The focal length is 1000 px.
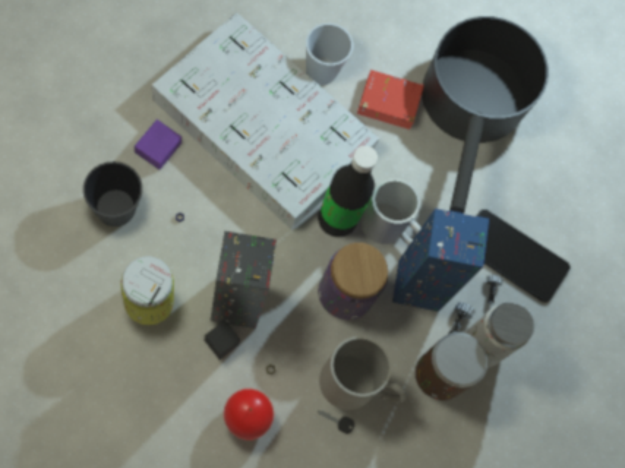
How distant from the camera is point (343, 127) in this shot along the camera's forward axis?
59.01 inches

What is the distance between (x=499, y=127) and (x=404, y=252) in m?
0.246

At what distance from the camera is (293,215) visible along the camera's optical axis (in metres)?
1.442

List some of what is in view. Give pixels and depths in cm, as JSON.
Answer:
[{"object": "pot", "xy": [482, 82], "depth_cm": 160.9}, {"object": "cup", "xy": [327, 50], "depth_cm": 157.1}, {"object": "block", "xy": [158, 144], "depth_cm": 147.7}, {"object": "box", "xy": [390, 100], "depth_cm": 155.0}]

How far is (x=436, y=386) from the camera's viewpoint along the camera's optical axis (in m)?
1.371

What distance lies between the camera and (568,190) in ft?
5.148

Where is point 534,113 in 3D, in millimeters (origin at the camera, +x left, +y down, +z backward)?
(-345, -189, -1607)

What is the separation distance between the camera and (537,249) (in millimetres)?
1521

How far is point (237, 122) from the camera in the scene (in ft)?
4.855

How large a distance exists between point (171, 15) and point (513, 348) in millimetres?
738

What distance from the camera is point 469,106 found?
1592 millimetres

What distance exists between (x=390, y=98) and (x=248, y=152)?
24.5 centimetres

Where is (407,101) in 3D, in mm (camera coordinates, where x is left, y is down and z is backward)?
(-144, -203, -1553)

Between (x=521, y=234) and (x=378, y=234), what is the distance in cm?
22.2

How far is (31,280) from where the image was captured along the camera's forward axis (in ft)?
4.628
